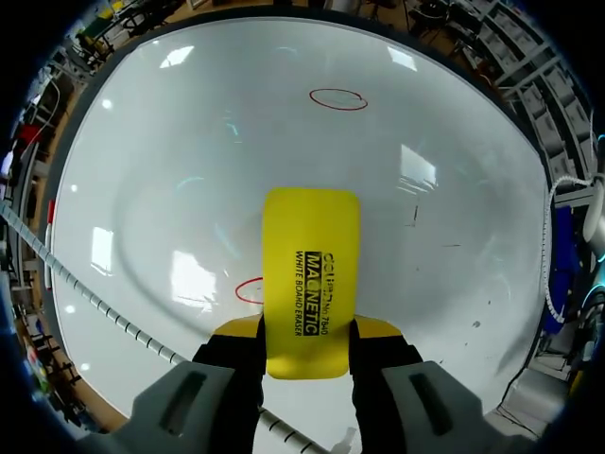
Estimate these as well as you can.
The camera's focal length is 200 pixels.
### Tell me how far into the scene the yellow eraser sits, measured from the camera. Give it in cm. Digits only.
8.9

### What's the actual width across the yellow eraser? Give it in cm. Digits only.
4.3

